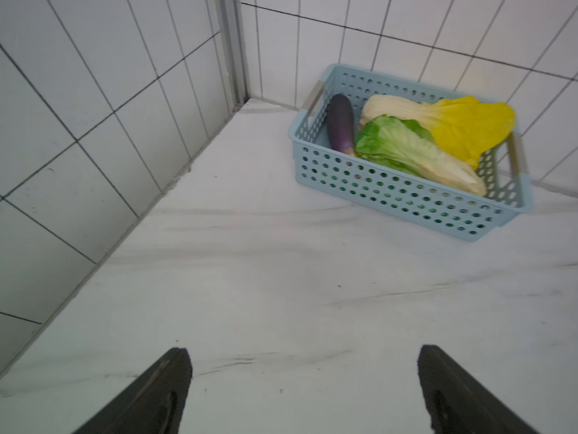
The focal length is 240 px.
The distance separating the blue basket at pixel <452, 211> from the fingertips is 295 millimeters.
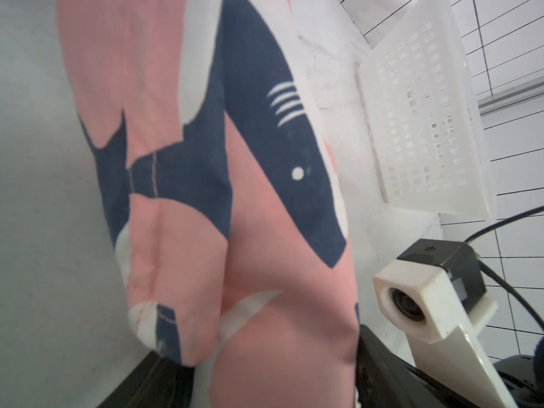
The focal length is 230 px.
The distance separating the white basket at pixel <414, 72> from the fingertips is 426 millimeters.
